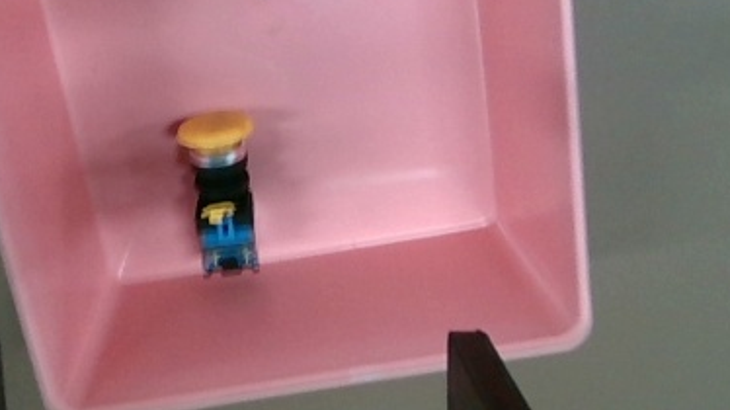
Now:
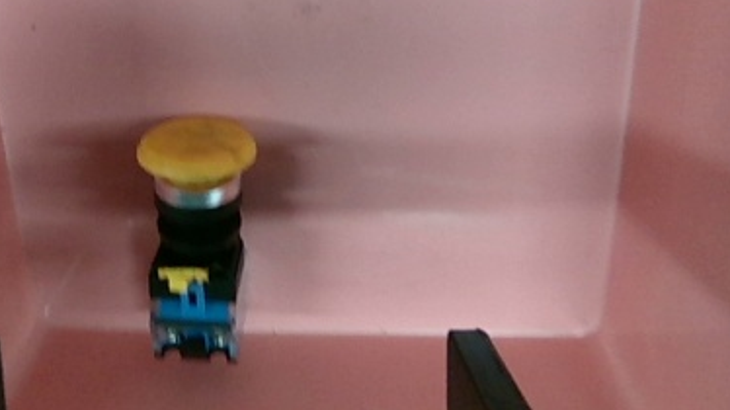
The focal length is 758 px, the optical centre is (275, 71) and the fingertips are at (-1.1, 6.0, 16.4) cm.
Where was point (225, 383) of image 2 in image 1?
[254, 289]
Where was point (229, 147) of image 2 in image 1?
[236, 123]
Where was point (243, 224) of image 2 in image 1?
[250, 180]
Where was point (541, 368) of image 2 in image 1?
[463, 252]
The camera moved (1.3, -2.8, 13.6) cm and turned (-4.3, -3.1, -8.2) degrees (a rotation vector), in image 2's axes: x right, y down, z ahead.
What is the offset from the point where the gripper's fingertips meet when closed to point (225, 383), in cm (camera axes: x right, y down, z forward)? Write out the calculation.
In image 1: (254, 289)
Lens distortion: small
Without the rotation = (254, 289) rotated by (4.3, 3.1, 8.2) degrees = (269, 226)
Parallax in y = 226 - 383 = -157 px
Pixels from centre = 226 - 71 = 155 px
Depth = (focal length × move down - pixels from centre × move ahead) / parallax = (758 × (-2.8) - 155 × 13.6) / (-157) = (-2122.4 - 2108) / (-157) = -4230.4 / (-157) = 26.9 cm
Right of the camera = (x - centre x) × depth / focal length = (225 - 275) × 26.9 / 758 = -1.8 cm
Down from the camera = (y - centre y) × depth / focal length = (383 - 71) × 26.9 / 758 = 11.1 cm
Offset = (right, down, depth) - fingertips = (-1.8, 11.1, 26.9) - (-1.1, 6.0, 16.4) = (-0.7, 5.1, 10.5) cm
Would the fingertips close on that exact spot? no
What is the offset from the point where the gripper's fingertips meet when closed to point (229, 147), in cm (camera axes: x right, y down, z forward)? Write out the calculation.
In image 1: (236, 123)
Lens distortion: small
Without the rotation = (236, 123) rotated by (4.3, 3.1, 8.2) degrees = (274, 63)
Parallax in y = 63 - 147 = -84 px
Pixels from centre = 63 - 71 = -8 px
Depth = (focal length × move down - pixels from centre × move ahead) / parallax = (758 × (-2.8) - (-8) × 13.6) / (-84) = (-2122.4 - (-108.8)) / (-84) = -2013.6 / (-84) = 24.0 cm
Right of the camera = (x - centre x) × depth / focal length = (229 - 275) × 24.0 / 758 = -1.5 cm
Down from the camera = (y - centre y) × depth / focal length = (147 - 71) × 24.0 / 758 = 2.4 cm
Offset = (right, down, depth) - fingertips = (-1.5, 2.4, 24.0) - (-1.1, 6.0, 16.4) = (-0.4, -3.6, 7.6) cm
Would the fingertips close on that exact spot? no
